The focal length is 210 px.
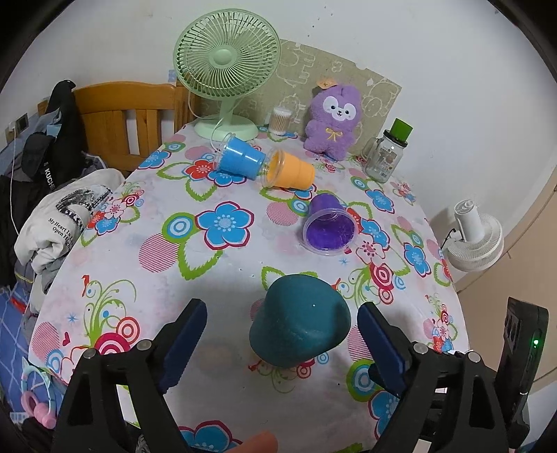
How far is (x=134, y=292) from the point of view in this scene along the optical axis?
0.20 m

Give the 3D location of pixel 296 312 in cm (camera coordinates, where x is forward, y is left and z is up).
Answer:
(13.2, -1.0, -4.4)

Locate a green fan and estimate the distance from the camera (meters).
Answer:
[226, 70], 0.302 meters

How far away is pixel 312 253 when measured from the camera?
0.31m

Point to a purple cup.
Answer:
(329, 223)

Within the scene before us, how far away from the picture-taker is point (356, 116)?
1.568ft

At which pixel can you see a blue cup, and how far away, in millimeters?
(240, 156), 347 millimeters

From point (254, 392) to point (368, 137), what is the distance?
0.70m

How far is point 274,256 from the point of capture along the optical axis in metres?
0.29

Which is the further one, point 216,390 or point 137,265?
point 137,265

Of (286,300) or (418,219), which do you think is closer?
(286,300)

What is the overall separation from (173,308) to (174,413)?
0.387 ft

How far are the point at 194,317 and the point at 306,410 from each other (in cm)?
17.4

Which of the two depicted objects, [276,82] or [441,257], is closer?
[441,257]

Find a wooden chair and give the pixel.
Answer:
(110,129)

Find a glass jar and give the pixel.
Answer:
[386, 153]

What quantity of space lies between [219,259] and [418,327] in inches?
12.58

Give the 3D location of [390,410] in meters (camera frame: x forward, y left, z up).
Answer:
(0.181, -0.139, -0.210)

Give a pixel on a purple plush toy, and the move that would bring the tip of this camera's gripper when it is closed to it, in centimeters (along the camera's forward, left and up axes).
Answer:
(332, 118), offset (34.0, -13.3, 35.4)

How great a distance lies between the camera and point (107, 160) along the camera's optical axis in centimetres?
62.8

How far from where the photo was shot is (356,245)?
0.35m

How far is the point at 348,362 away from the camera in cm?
21.9

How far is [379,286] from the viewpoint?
0.30 meters
